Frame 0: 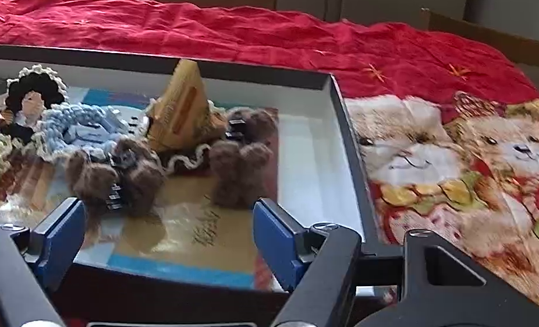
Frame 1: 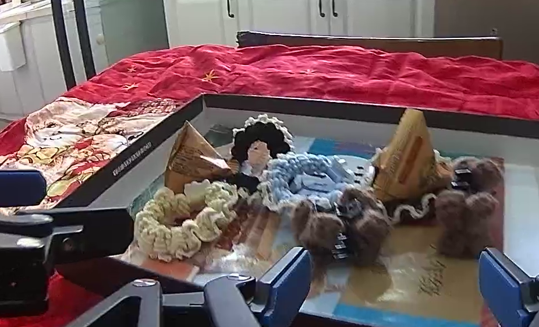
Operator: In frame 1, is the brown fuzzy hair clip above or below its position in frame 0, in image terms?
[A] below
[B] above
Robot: [A]
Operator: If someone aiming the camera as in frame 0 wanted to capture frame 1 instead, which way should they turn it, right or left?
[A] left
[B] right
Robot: [A]
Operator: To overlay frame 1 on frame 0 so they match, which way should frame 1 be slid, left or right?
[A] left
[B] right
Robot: [A]
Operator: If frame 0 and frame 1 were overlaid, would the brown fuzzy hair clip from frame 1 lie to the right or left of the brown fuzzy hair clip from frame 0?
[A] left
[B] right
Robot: [B]
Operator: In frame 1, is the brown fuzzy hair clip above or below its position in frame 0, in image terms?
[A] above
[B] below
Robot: [B]
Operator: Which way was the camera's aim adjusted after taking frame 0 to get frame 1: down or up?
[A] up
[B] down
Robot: [A]
